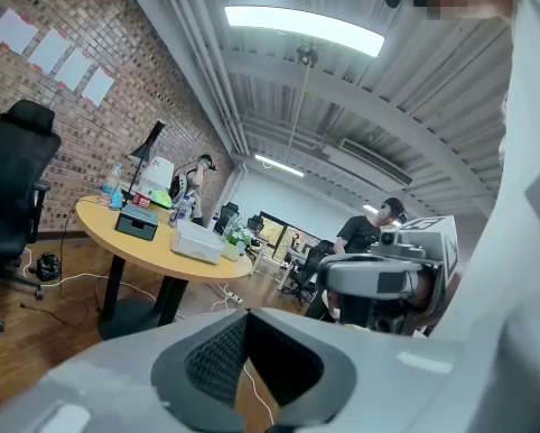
Q1. which one closer to camera, the dark box or the surface at [286, 274]?
A1. The dark box

Q2. Distance, the surface at [355, 202] to the surface at [312, 155]? Use m.
A2. 1.96 m

Q3. What distance separates the surface at [328, 226] from the camera? Use m.
A3. 4.55 m

